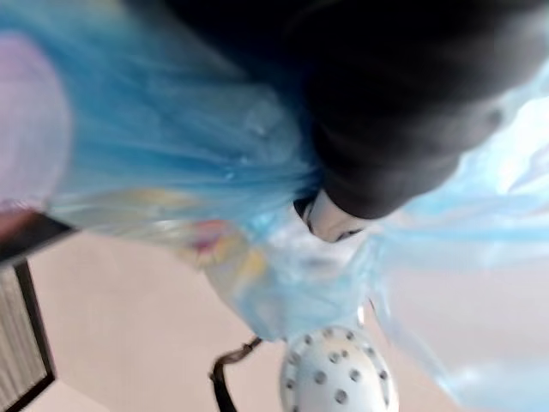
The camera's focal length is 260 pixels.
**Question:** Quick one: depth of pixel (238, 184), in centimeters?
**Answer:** Pixel (238, 184) sits about 12.6 cm away.

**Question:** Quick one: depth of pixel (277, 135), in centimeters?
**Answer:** Pixel (277, 135) sits about 10.0 cm away.

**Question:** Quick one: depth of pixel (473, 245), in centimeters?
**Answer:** Pixel (473, 245) sits about 23.6 cm away.

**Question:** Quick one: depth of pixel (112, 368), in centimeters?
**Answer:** Pixel (112, 368) sits about 66.3 cm away.

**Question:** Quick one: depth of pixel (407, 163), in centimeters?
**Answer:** Pixel (407, 163) sits about 7.2 cm away.

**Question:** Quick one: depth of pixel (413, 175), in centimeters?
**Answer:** Pixel (413, 175) sits about 7.7 cm away.

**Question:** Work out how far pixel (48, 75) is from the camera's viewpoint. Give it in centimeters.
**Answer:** Pixel (48, 75) sits about 11.7 cm away.

